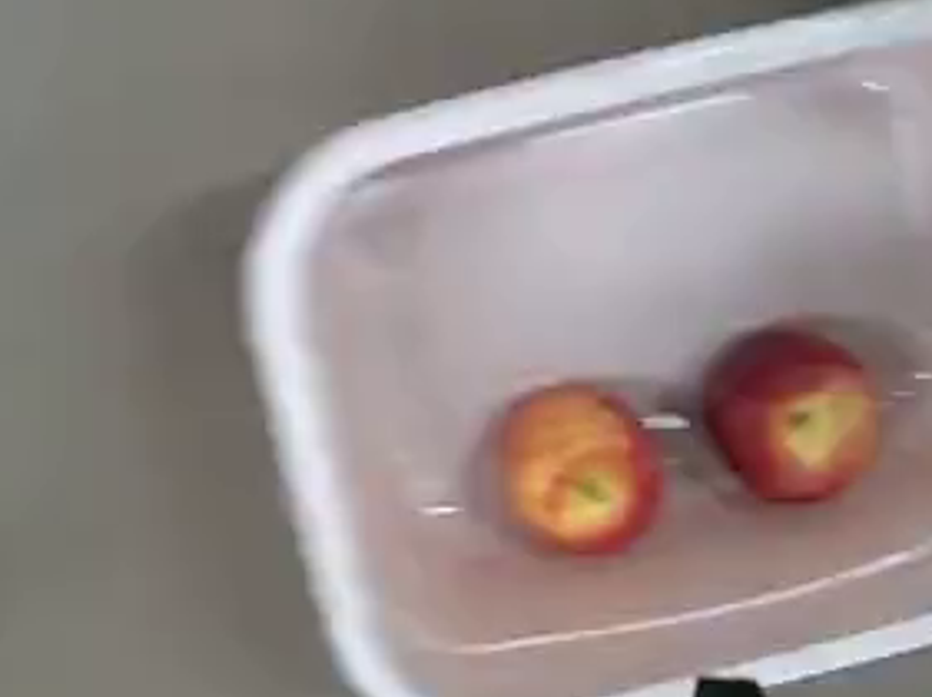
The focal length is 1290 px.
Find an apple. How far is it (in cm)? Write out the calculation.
Pixel: (794, 406)
Edge pixels: (704, 413), (880, 413)
Size in the image = 880 − 704 = 176 px
Physical size ≈ 7.3 cm
Depth = focal length × physical size / size in the image = 1290 × 7.3 / 176 = 53.5 cm
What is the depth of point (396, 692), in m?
0.467
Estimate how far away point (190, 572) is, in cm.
60.4
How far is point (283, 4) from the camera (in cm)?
56.0
